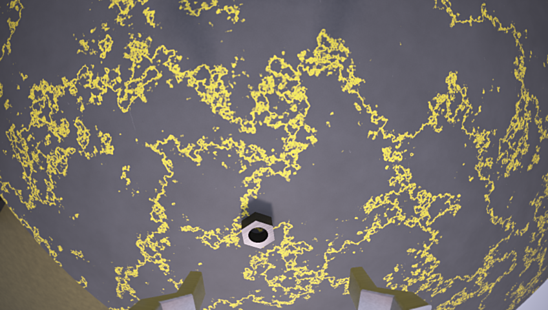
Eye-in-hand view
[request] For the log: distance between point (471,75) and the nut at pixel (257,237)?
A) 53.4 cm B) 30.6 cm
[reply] B
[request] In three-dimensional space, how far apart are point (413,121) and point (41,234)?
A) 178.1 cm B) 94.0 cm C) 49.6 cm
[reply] C
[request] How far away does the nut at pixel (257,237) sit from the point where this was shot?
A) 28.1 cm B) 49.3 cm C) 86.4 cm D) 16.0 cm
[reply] A
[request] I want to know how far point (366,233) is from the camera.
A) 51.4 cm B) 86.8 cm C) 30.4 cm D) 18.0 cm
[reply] C
